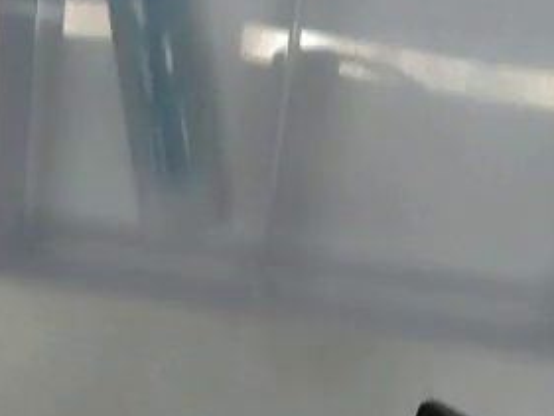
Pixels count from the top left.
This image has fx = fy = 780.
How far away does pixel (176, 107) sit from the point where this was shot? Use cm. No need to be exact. 23 cm
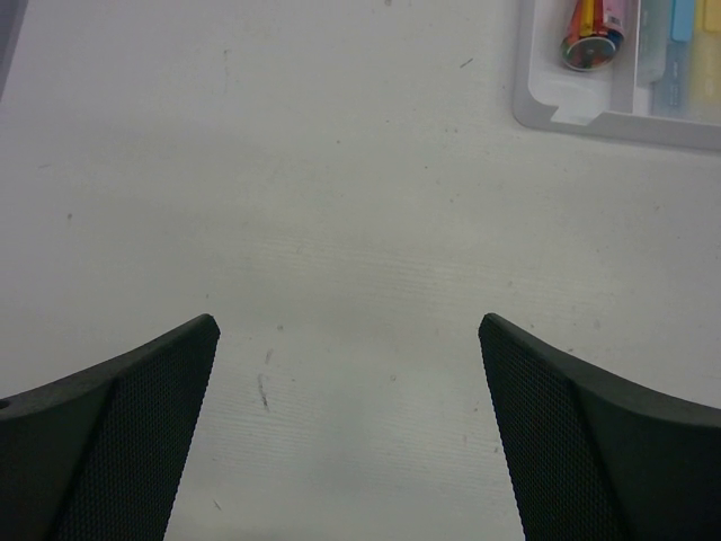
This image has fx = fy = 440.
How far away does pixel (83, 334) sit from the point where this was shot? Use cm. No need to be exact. 33 cm
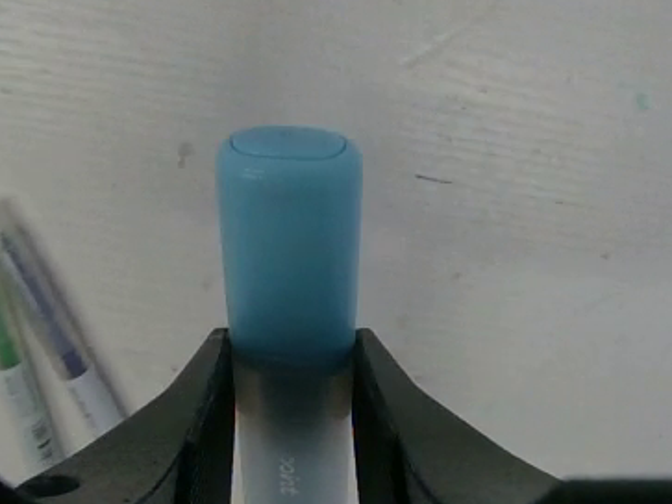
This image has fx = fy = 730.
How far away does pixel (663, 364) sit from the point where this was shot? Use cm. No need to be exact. 21 cm
